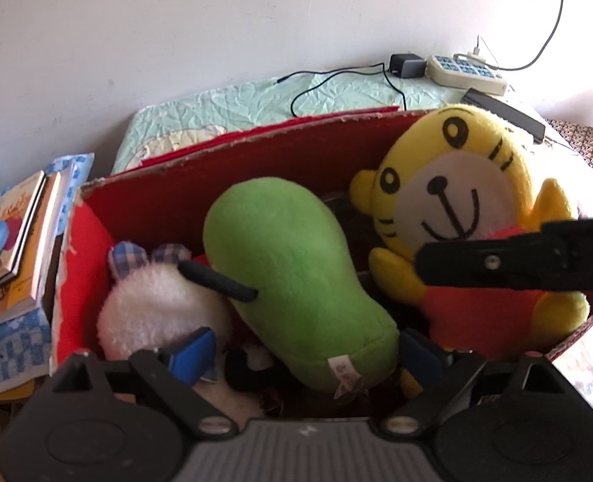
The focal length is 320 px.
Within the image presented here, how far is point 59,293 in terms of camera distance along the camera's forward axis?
0.131 meters

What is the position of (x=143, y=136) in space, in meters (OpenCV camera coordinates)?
(-0.244, -0.167, 0.448)

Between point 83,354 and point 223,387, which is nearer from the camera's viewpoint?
point 83,354

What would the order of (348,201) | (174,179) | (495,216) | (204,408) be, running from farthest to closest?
1. (348,201)
2. (174,179)
3. (495,216)
4. (204,408)

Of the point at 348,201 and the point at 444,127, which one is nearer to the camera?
the point at 444,127

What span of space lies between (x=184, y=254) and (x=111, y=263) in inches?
2.26

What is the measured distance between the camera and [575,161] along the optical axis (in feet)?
1.240

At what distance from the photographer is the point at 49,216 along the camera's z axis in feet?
1.183

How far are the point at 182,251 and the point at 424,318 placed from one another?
181mm

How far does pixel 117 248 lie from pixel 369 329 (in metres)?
0.181

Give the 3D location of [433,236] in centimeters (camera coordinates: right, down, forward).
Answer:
(7.7, -0.3, 16.9)

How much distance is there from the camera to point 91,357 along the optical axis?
0.081 meters

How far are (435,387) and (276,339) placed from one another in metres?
0.088

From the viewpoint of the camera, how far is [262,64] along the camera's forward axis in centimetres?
51.6

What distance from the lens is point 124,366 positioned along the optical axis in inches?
3.31

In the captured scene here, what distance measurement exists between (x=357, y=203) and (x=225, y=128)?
11.24 inches

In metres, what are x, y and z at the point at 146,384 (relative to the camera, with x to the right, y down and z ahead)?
(-0.042, 0.039, 0.074)

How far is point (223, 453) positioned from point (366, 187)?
0.201 meters

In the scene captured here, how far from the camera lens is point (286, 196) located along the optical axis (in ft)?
0.540

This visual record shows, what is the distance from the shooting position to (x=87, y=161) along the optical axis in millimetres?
466

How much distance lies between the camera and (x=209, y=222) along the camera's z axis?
16.4cm

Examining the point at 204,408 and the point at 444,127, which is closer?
the point at 204,408

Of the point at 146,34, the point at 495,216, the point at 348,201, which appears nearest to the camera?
the point at 495,216
